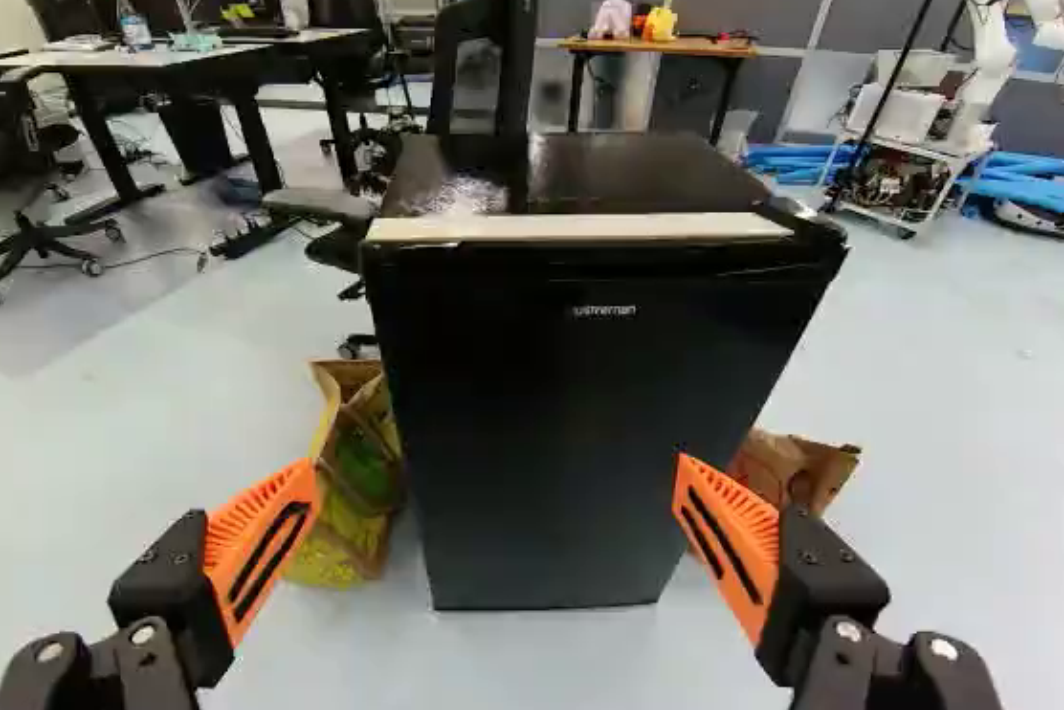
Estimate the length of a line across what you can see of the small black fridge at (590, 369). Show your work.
Physical size ≈ 44.4 cm
Endpoints: (387, 374), (783, 366)
Size in pixels = √((783 − 387)² + (374 − 366)²) = 396 px
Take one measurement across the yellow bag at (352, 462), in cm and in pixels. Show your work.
Physical size ≈ 48.6 cm
Endpoints: (337, 588), (365, 360)
Size in pixels = √((365 − 337)² + (588 − 360)²) = 230 px
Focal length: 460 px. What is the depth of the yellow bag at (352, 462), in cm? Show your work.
Depth = focal length × physical size / size in pixels = 460 × 48.6 / 230 = 97.2 cm
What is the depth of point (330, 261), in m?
1.20
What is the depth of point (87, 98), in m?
2.13
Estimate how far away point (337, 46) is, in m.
1.90
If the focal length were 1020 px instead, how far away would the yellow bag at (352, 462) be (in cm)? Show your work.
Depth = focal length × physical size / size in pixels = 1020 × 48.6 / 230 = 215.5 cm
